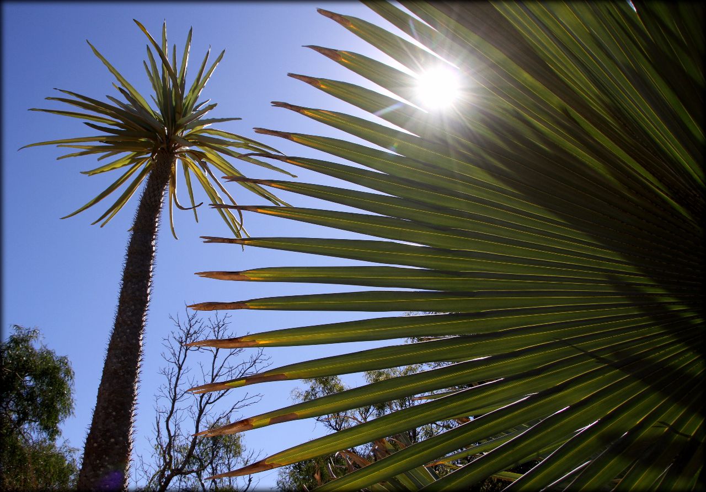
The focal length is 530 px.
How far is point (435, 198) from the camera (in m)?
0.81
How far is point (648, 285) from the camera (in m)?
0.80
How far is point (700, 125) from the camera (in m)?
0.72
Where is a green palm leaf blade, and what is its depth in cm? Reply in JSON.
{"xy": [436, 325], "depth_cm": 79.9}
